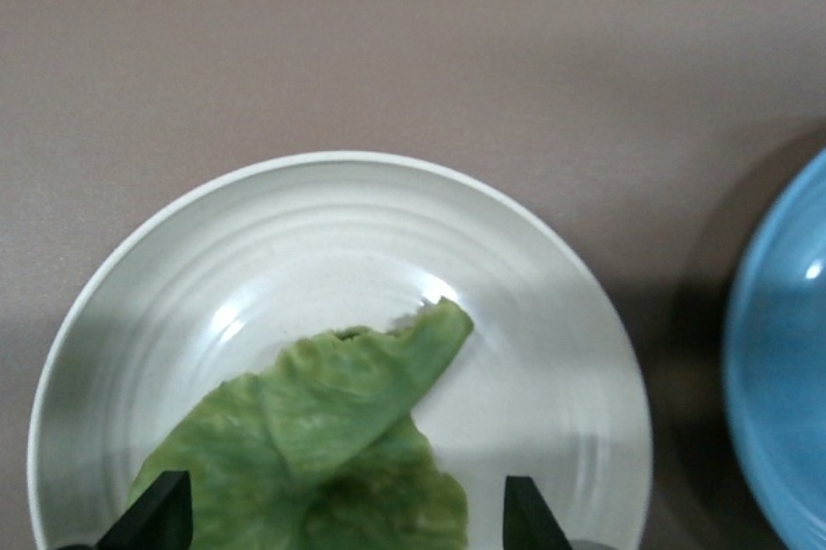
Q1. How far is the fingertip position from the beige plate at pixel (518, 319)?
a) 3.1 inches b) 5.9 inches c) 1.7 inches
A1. a

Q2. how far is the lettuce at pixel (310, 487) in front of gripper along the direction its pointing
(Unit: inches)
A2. 0.5 inches.

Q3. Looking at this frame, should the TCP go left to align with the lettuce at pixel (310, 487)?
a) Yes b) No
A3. a

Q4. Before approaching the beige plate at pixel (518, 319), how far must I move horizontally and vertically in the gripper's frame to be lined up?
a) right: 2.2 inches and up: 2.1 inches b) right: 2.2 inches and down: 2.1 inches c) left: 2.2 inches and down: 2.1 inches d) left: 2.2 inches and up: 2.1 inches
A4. a

